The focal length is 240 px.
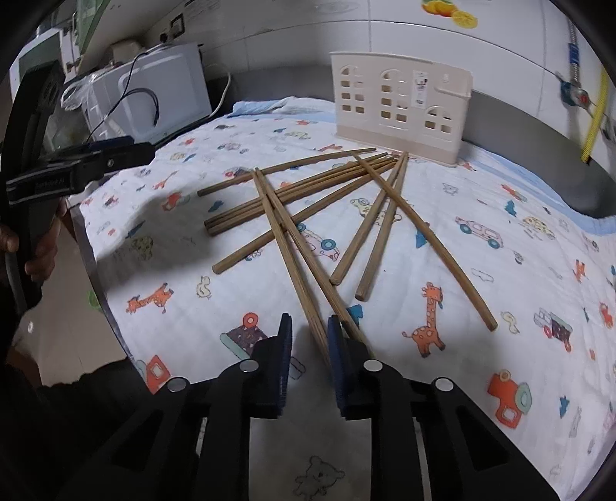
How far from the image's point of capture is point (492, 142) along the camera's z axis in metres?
0.277

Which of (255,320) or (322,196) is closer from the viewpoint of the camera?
(255,320)

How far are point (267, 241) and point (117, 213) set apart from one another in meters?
0.260

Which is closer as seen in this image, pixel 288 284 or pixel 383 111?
pixel 288 284

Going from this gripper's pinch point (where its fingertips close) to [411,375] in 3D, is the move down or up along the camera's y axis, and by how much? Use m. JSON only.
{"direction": "down", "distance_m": 0.028}

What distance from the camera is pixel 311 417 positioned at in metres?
0.105

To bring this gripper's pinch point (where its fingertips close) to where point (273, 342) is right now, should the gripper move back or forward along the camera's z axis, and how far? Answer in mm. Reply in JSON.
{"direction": "back", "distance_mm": 36}

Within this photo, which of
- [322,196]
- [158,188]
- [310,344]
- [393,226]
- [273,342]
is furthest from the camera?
[158,188]

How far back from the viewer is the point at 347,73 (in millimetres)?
244

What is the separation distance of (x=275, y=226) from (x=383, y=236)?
0.292 ft

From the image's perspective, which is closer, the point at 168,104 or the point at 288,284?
the point at 288,284

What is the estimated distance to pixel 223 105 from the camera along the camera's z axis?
545mm

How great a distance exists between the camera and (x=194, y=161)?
1.070ft

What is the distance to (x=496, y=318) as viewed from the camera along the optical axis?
12.7 centimetres

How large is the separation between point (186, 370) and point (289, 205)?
0.168 metres

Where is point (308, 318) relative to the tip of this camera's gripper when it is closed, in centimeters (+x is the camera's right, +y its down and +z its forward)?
(0.0, -0.2, 1.4)

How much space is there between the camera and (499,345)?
11.4cm

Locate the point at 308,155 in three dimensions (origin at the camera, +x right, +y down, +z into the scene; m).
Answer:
(0.001, -0.140, 0.290)

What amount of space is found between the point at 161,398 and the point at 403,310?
14.0cm

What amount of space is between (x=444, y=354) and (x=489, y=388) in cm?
4.2

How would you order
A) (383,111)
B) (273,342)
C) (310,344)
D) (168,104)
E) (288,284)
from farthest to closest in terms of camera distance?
1. (168,104)
2. (383,111)
3. (288,284)
4. (310,344)
5. (273,342)

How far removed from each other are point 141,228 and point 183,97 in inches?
17.82

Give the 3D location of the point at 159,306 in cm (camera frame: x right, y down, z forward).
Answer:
(-11.5, 3.4, 15.7)

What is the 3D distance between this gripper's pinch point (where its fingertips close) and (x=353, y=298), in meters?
0.040

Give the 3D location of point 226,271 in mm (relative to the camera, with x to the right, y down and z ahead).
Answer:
(-62, 7, 176)

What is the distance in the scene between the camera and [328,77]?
0.366 meters

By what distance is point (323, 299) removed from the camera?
154 mm
